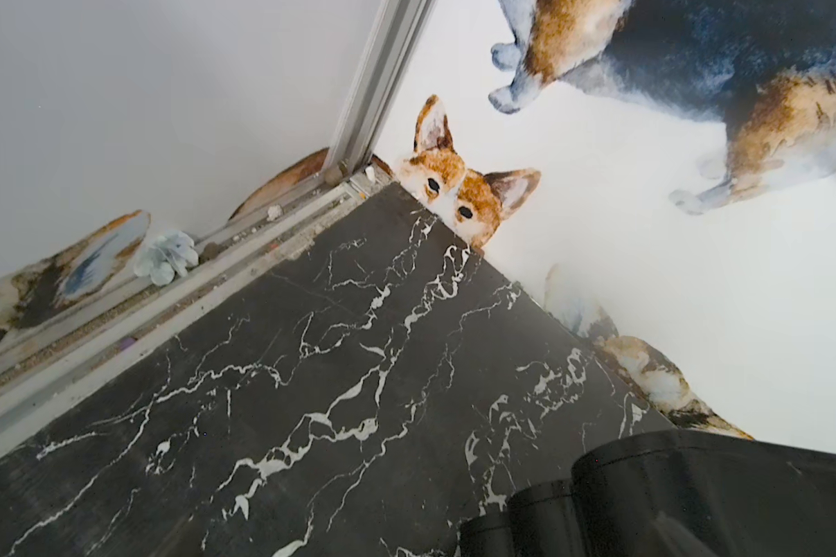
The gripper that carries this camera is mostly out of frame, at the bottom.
Compared with the jaws, is the drawer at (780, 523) on the left or the right?
Right.
How much approach distance remains between the fingertips and the drawer?
Around 6.6 cm to go.
